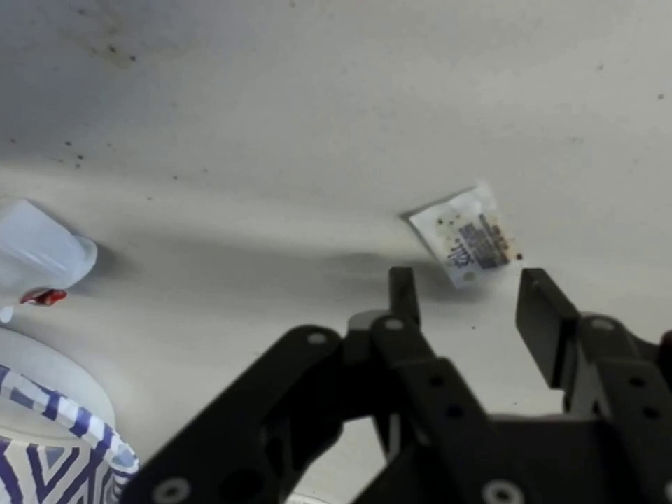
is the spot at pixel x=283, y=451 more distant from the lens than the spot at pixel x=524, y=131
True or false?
false
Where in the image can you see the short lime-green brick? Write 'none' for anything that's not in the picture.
none
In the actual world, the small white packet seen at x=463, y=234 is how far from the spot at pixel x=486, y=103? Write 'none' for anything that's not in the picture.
4.6cm
